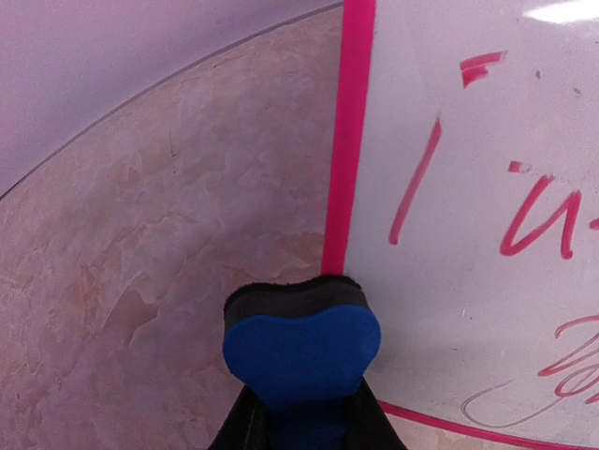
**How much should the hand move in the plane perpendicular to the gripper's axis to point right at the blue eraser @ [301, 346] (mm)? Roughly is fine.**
1 mm to the left / 31 mm up

